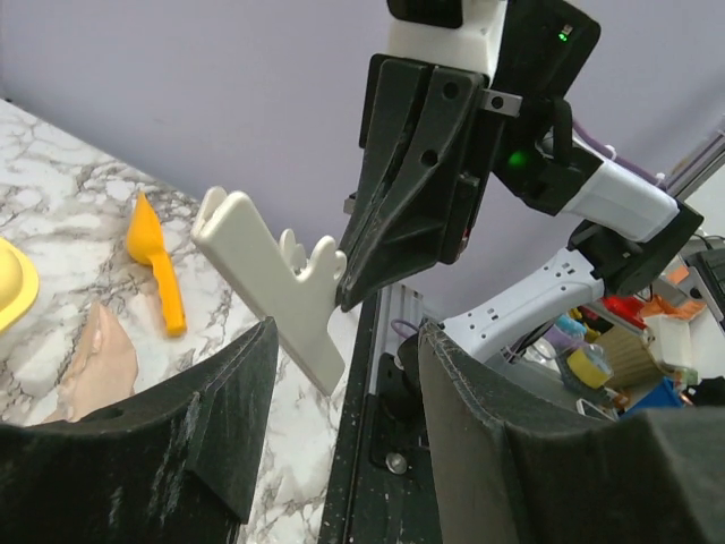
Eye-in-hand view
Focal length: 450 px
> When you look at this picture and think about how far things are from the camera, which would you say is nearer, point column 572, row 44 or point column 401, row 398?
point column 572, row 44
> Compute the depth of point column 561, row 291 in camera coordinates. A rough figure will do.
509 mm
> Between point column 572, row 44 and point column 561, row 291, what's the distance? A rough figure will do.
313 mm
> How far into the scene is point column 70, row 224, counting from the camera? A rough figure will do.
591 mm
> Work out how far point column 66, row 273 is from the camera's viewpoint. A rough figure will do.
532 mm
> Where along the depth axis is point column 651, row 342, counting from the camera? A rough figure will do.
2323 mm
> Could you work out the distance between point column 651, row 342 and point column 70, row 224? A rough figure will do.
2612 mm
